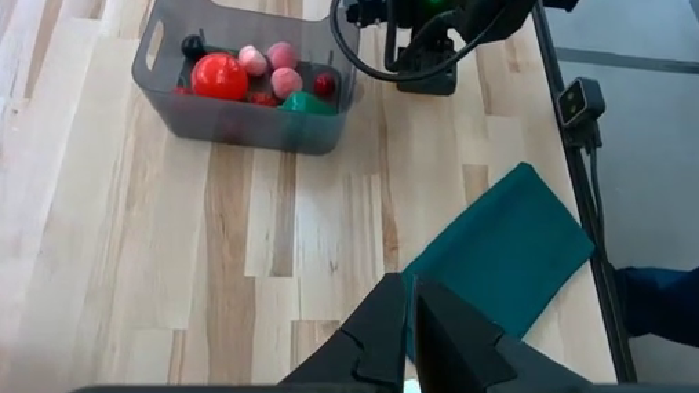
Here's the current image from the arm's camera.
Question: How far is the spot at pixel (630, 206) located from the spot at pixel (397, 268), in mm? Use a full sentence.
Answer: The actual distance between the spot at pixel (630, 206) and the spot at pixel (397, 268) is close to 1499 millimetres.

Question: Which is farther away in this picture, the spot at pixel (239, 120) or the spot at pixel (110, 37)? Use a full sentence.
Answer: Seen from the camera, of the spot at pixel (239, 120) and the spot at pixel (110, 37) the further one is the spot at pixel (110, 37).

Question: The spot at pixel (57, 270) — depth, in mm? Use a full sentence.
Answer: From the viewpoint of this photo, the spot at pixel (57, 270) is 398 millimetres away.

